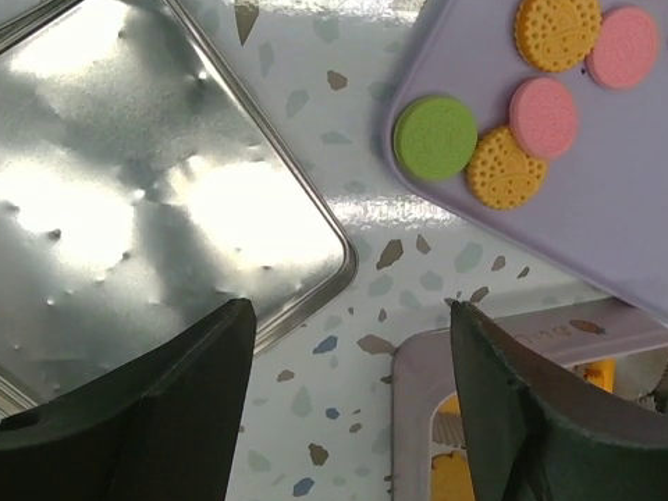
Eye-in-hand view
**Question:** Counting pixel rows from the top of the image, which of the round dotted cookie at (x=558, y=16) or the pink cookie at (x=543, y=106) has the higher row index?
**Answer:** the pink cookie

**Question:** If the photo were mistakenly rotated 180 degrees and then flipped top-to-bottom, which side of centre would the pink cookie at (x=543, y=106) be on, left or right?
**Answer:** left

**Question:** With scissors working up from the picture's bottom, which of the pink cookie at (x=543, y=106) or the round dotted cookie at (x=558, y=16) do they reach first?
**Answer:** the pink cookie

